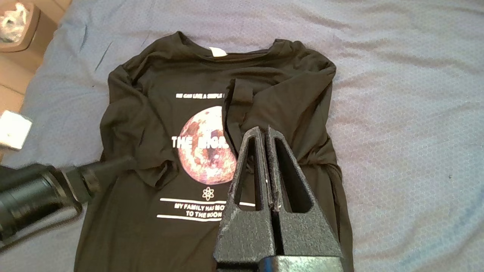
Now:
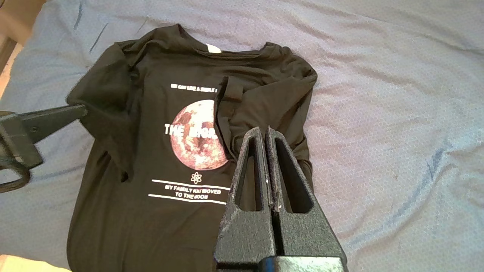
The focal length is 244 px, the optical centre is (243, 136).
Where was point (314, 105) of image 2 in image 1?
[335, 101]
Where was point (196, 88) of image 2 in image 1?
[203, 95]
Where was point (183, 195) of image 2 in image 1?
[194, 214]
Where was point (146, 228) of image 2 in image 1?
[155, 254]
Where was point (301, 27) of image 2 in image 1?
[312, 19]
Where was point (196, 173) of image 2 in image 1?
[208, 189]
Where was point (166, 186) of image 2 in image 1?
[176, 205]
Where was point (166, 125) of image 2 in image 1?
[173, 138]
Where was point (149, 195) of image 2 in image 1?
[157, 216]
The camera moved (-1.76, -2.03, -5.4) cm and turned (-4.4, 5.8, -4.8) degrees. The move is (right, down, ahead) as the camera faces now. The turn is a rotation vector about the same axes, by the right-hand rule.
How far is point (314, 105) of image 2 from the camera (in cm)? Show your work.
Match in image 1: (335, 101)
Lens distortion: small
Corrected for the turn = (335, 101) rotated by (4.4, -5.8, 4.8) degrees = (312, 90)
Disparity in y = 90 - 105 = -15 px
Pixels from centre = 90 - 136 = -46 px
Depth = (focal length * move down - pixels from centre * move ahead) / disparity = (244 * (-2.03) - (-46) * (-5.4)) / (-15) = (-495.32 - 248.4) / (-15) = -743.72 / (-15) = 49.6 cm
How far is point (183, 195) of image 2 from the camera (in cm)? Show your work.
Match in image 1: (194, 214)
Lens distortion: small
Corrected for the turn = (194, 214) rotated by (4.4, -5.8, 4.8) degrees = (163, 190)
Disparity in x = 163 - 183 = -20 px
Pixels from centre = 163 - 243 = -80 px
Depth = (focal length * move right - pixels from centre * move ahead) / disparity = (244 * (-1.76) - (-80) * (-5.4)) / (-20) = (-429.44 - 432) / (-20) = -861.44 / (-20) = 43.1 cm
